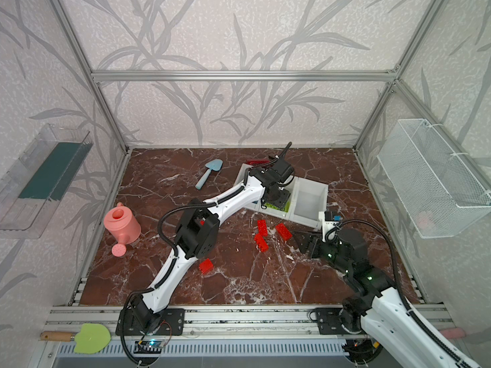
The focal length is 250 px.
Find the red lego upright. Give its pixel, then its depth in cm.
(262, 230), 92.9 cm
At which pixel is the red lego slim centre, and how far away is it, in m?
(260, 241), 0.894 m
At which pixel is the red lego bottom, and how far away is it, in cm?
(206, 266), 84.0 cm
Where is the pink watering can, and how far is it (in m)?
(120, 219), 0.850 m
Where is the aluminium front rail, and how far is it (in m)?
(216, 321), 0.764 m
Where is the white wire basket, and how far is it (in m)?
(425, 193), 0.815 m
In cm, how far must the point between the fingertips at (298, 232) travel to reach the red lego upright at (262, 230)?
15.5
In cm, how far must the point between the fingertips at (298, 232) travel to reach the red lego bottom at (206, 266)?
33.3
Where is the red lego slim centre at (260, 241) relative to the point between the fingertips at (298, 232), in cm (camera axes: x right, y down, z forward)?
-11.9, 5.2, 7.6
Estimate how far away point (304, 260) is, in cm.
87.4
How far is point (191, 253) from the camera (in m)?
0.586
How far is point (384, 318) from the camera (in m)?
0.552
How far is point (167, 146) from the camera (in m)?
1.268
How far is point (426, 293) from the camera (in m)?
0.849
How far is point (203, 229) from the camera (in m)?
0.563
